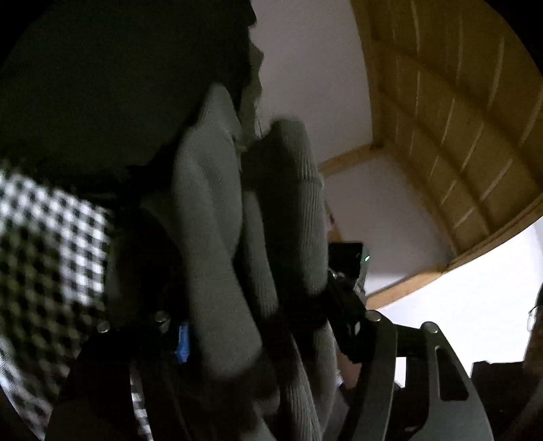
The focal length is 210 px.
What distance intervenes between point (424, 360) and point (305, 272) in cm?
6.7

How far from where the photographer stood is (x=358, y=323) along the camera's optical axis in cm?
7.7

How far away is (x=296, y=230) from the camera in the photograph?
96 mm

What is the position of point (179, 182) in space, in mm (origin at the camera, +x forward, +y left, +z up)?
(80, 37, 19)

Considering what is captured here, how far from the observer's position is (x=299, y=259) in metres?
0.096

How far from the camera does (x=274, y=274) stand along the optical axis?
10.2 centimetres

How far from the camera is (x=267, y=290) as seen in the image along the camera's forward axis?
0.096m

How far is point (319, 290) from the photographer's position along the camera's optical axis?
96mm

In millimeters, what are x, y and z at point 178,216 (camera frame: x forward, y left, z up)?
(78, 36, 4)

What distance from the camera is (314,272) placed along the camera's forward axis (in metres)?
0.096

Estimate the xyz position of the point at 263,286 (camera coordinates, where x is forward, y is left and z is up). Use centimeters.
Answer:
(9.7, 0.3, -2.8)

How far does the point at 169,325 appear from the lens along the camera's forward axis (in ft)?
0.240

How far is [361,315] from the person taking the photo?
0.079 meters
